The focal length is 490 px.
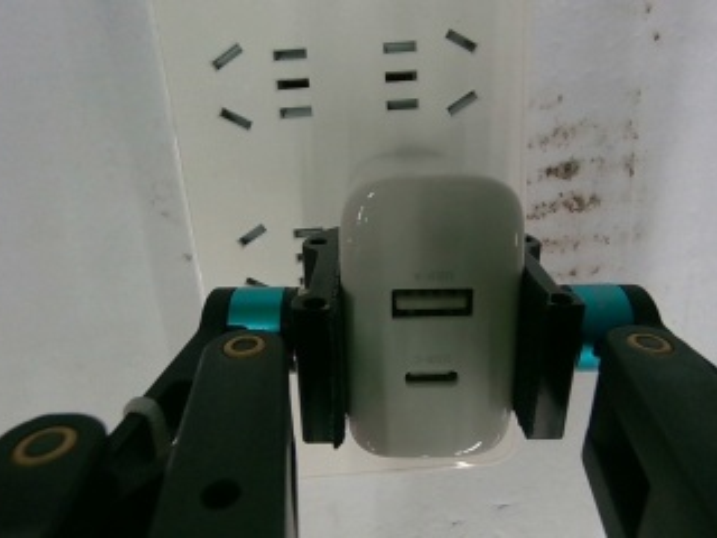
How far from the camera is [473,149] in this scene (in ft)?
0.39

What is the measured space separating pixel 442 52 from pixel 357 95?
0.02m

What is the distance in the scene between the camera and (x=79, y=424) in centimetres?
6.1

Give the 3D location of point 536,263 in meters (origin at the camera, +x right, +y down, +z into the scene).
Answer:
(0.036, -0.001, 0.098)

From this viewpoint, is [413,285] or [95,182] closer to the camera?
[413,285]

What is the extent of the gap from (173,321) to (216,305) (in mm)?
80

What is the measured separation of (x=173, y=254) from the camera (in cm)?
15.5

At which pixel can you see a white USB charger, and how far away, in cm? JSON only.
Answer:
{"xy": [433, 337], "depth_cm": 9.0}

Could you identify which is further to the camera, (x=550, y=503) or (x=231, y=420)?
(x=550, y=503)

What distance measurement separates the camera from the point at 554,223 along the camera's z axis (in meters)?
0.15

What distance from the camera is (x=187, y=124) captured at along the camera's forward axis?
116mm

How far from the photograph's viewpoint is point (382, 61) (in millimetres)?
112

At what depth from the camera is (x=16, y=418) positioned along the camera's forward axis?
17.2 centimetres

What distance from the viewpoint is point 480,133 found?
0.12 meters

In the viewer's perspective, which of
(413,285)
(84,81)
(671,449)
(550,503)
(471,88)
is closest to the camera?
(671,449)

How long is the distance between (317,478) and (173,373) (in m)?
0.12

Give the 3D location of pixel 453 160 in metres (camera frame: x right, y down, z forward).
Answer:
(0.023, -0.027, 0.119)

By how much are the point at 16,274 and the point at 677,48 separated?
213mm
